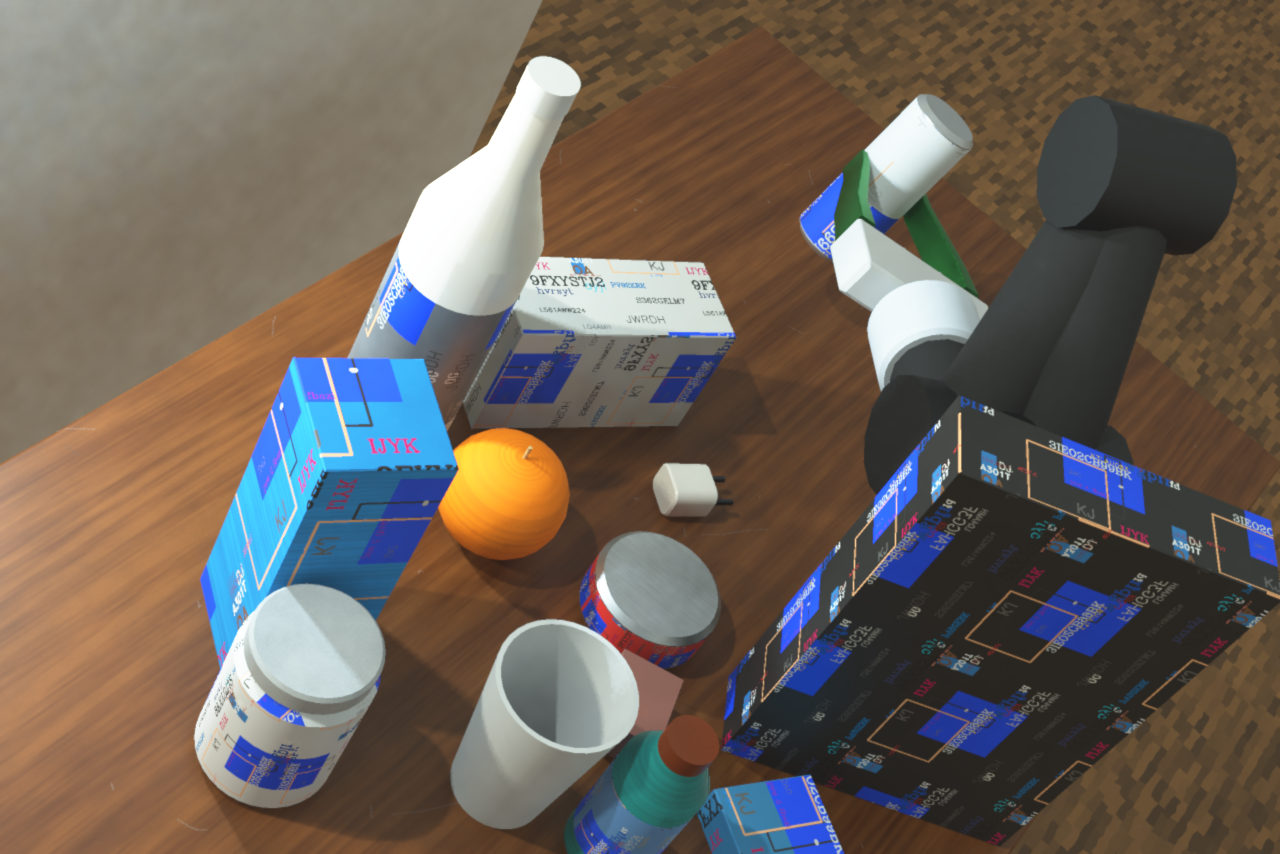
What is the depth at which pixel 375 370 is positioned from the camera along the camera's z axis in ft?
3.16

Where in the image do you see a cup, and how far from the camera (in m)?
(554, 702), 1.069 m

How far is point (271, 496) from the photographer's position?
3.209 ft

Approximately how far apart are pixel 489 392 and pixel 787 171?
44.5cm

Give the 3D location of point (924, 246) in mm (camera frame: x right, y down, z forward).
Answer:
(203, -129, 1360)

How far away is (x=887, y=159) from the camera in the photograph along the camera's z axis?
1347 mm

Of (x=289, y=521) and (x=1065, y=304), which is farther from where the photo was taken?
(x=1065, y=304)

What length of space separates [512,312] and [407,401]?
238mm

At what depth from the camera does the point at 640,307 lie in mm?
1234

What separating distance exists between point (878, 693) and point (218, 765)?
37.5 cm

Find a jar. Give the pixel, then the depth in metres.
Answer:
(290, 695), 0.935 metres

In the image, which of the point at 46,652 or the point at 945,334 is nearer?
the point at 46,652

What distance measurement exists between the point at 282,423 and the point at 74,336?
0.64 metres

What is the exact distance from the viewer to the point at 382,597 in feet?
3.36

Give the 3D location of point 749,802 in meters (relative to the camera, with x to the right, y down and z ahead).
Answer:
(0.064, 0.219, 1.110)

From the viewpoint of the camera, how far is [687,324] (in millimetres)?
1242

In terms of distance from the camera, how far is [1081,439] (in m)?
1.11

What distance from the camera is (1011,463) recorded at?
0.98 m

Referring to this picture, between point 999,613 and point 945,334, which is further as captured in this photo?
point 945,334
